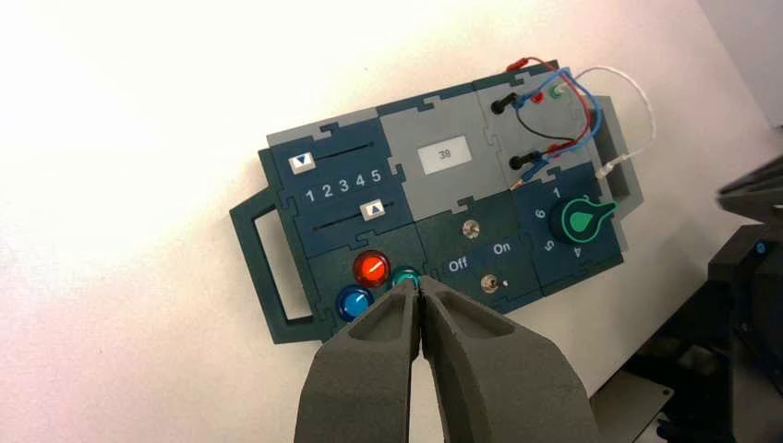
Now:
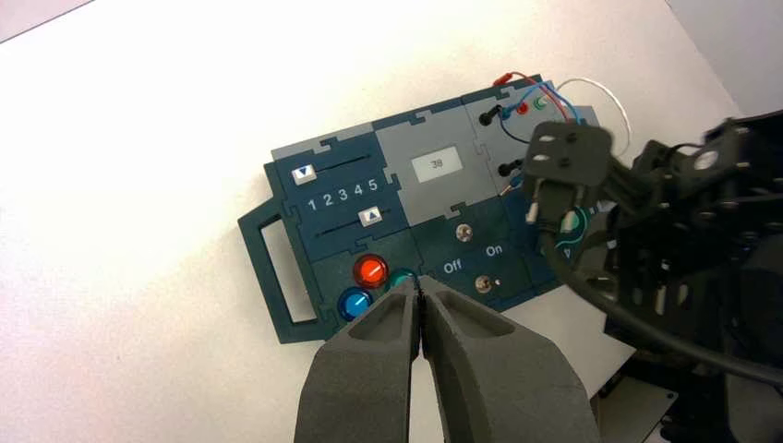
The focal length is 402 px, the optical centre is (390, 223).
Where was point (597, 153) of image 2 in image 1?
moved
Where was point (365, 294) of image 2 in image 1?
[364, 292]
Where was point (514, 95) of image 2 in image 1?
[529, 82]
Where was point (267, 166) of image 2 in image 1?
[262, 153]
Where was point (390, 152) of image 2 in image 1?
[394, 141]
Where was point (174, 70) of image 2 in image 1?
[161, 42]
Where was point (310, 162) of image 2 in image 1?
[309, 150]
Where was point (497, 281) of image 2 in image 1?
[504, 281]
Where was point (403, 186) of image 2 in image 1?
[407, 178]
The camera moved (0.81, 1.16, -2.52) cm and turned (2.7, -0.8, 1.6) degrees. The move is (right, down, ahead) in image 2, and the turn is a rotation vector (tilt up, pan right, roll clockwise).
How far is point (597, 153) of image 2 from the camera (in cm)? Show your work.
In image 1: it moved, so can't triangulate
Depth: about 22.7 cm
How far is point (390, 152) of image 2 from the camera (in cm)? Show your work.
In image 1: (394, 141)
Lens distortion: small
With the camera's turn undone = (394, 141) rotated by (-2.7, 0.8, -1.6) degrees = (398, 160)
Parallax in x = 398 - 390 = 8 px, too small to triangulate
Depth: about 38.9 cm
